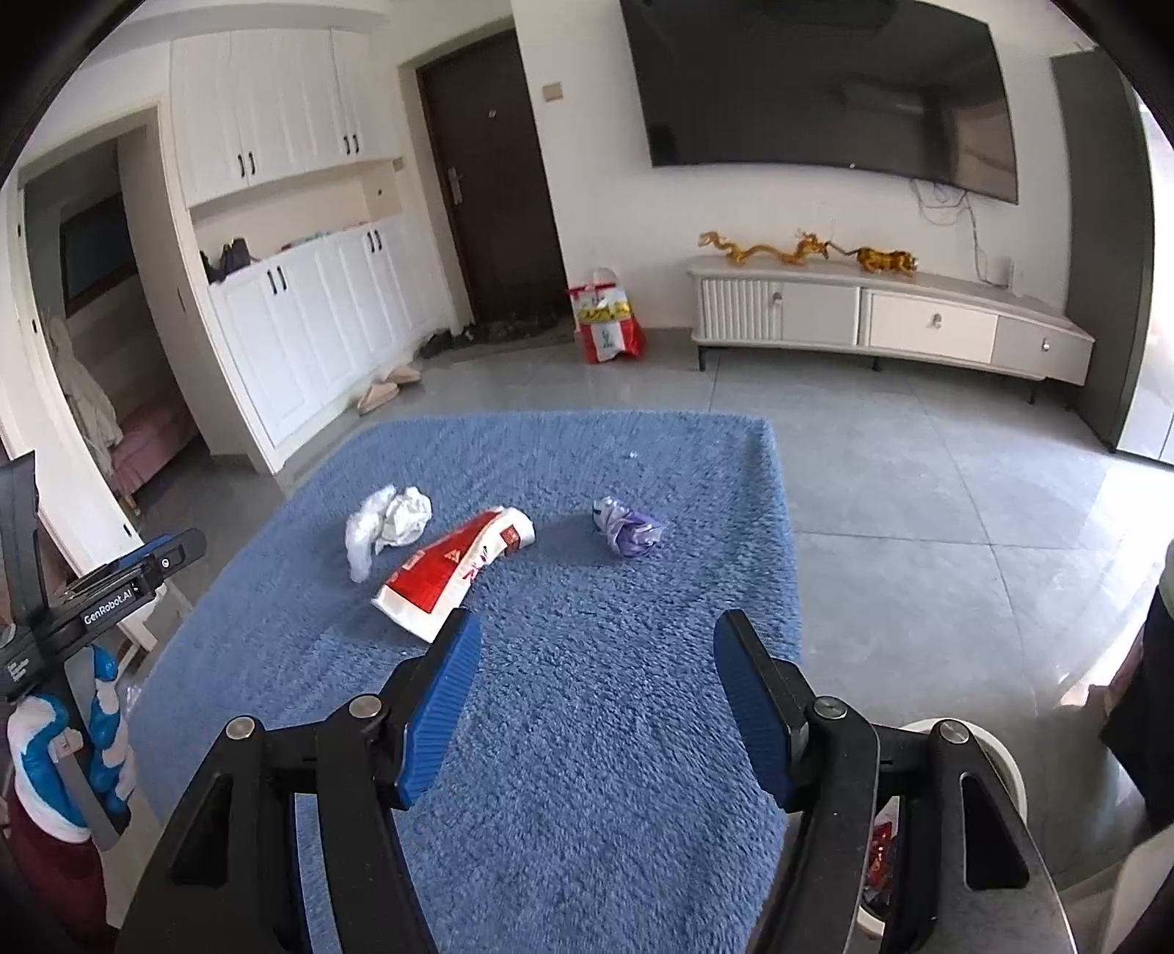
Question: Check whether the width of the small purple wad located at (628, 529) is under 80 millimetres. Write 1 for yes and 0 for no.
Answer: 1

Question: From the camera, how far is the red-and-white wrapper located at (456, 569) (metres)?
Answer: 0.309 metres

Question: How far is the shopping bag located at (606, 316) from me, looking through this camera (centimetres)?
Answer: 170.7 centimetres

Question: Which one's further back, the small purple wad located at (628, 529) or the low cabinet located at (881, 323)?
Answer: the low cabinet

